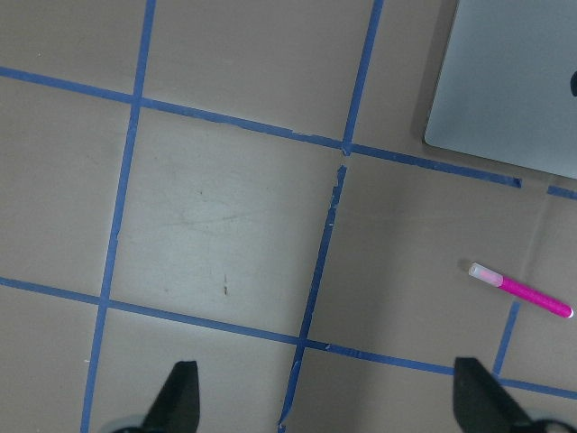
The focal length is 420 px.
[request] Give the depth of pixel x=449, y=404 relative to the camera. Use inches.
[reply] 20.5 in
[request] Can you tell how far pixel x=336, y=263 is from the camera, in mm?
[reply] 494 mm
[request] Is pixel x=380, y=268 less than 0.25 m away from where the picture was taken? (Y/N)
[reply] N
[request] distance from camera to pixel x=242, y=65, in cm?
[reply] 46.1 cm
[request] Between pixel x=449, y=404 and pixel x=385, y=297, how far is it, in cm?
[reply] 16.4 cm
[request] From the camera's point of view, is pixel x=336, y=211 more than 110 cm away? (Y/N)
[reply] N
